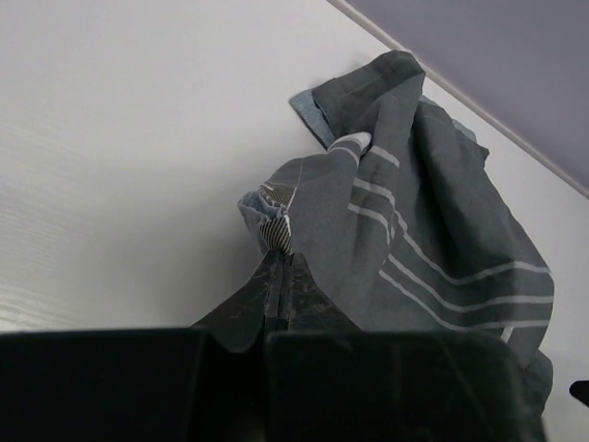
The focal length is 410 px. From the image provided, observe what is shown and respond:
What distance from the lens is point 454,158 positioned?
1.388 feet

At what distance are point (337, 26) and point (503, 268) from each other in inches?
12.89

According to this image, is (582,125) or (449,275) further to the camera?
(582,125)

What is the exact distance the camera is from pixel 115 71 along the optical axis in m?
0.29

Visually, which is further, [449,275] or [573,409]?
[573,409]

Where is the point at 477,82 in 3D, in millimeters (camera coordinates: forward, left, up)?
(577, -266, 202)

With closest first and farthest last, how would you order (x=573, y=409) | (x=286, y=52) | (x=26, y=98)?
(x=26, y=98) < (x=286, y=52) < (x=573, y=409)

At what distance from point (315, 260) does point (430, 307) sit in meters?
0.20

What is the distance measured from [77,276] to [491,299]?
0.34m

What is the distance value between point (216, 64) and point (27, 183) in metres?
0.18

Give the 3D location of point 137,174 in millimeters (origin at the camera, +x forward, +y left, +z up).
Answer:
(268, 104, 31)

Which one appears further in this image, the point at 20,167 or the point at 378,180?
the point at 378,180

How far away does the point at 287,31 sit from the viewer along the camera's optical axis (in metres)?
0.41

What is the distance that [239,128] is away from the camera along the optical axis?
0.33 metres

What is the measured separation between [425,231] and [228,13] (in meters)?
0.29

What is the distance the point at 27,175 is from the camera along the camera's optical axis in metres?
0.24

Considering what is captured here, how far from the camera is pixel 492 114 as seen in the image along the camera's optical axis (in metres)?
0.62

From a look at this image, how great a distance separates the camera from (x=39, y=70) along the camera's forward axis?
26.1 cm

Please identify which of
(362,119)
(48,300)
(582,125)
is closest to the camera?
(48,300)

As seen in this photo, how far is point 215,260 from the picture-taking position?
0.28 metres

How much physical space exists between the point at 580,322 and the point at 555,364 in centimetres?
12.3

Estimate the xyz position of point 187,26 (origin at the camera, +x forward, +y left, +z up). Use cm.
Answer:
(34.1, 9.0, 16.5)

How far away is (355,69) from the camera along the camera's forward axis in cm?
46.0
